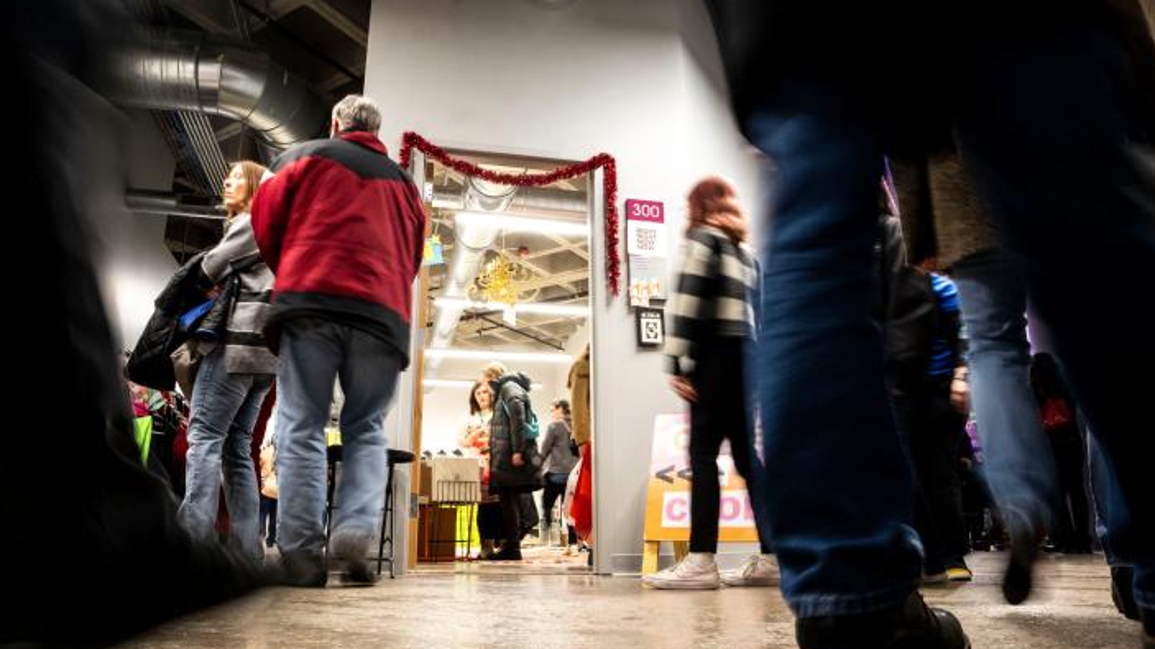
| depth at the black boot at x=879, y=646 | 1.42 meters. |
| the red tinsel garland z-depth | 4.81 meters. |
